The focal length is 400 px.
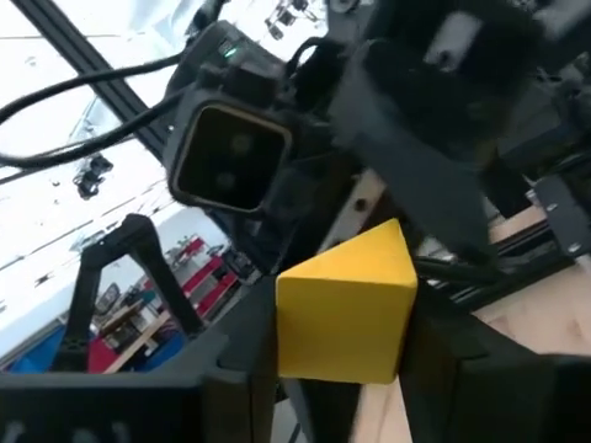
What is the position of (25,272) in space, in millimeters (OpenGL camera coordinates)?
(-2466, -466, -3566)

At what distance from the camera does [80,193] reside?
12.966ft

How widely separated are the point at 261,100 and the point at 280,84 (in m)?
0.011

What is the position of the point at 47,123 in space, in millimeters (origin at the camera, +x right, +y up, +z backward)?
(-2125, 838, -3361)

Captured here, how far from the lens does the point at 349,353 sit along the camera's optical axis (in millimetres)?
82

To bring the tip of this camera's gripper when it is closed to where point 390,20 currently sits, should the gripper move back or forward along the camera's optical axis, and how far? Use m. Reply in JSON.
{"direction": "forward", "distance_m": 0.024}

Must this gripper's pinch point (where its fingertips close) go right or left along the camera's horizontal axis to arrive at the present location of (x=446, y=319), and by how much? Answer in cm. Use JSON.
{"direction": "right", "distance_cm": 2.1}

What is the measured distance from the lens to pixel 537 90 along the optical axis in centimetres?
37.1

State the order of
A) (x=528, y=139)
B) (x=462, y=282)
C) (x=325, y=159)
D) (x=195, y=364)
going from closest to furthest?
(x=195, y=364)
(x=325, y=159)
(x=528, y=139)
(x=462, y=282)

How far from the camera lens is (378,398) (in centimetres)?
47.6

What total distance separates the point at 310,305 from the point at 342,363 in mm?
17

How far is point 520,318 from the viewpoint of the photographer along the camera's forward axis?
1.346 feet

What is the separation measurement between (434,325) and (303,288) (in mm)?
25

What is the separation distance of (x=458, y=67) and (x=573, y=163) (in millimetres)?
333

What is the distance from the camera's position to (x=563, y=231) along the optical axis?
1.409 feet

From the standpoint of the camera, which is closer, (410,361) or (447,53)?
(410,361)

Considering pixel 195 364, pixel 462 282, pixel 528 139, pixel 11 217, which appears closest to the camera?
pixel 195 364

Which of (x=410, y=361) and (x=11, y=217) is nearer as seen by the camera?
(x=410, y=361)

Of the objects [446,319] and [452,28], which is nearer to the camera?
[446,319]

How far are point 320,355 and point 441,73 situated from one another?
0.103m

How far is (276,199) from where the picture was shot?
0.176m

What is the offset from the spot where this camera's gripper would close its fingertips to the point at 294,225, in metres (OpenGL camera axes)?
(-0.008, 0.017, -0.067)

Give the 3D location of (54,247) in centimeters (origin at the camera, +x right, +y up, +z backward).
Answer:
(-231.1, -25.4, -376.7)

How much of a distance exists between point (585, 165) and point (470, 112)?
336mm

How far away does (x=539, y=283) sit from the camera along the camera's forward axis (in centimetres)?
43.0

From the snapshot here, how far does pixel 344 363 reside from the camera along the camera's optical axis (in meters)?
0.083

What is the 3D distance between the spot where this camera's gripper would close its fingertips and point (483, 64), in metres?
0.094
